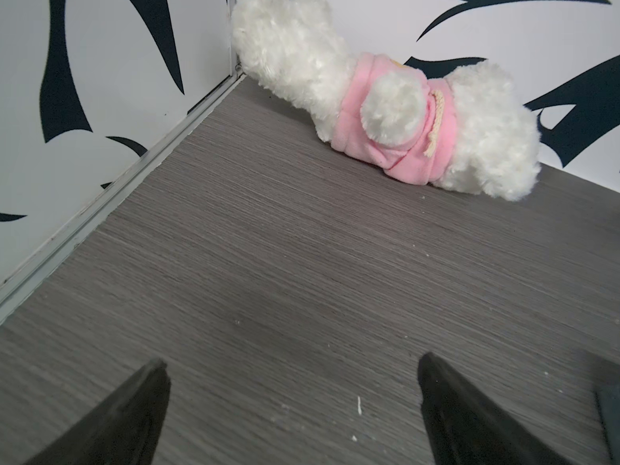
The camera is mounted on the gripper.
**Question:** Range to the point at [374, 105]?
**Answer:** Approximately 25.0 centimeters.

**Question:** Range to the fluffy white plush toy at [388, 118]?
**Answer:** Approximately 25.0 centimeters.

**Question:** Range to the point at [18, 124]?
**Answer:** Approximately 19.5 centimeters.

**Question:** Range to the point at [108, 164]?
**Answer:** Approximately 27.8 centimeters.

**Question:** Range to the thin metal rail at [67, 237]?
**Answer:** Approximately 23.6 centimeters.

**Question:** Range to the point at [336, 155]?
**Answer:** Approximately 32.9 centimeters.

